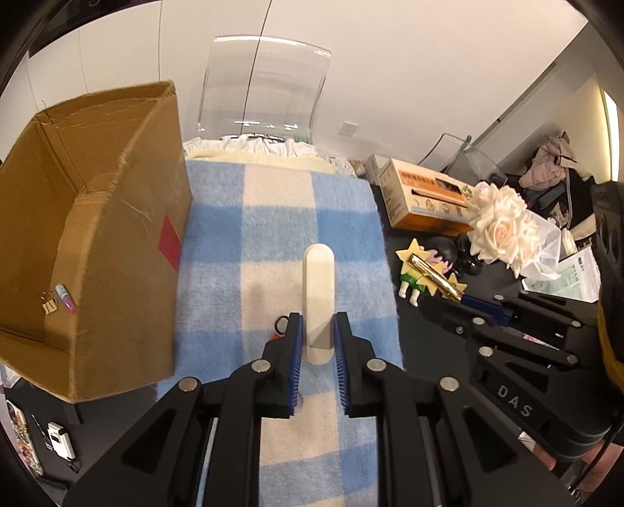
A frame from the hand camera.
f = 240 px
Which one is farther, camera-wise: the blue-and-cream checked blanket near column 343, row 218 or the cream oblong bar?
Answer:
The blue-and-cream checked blanket
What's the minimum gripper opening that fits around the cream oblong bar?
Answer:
~1.7 centimetres
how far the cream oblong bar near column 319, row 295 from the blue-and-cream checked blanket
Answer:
~33.2 centimetres
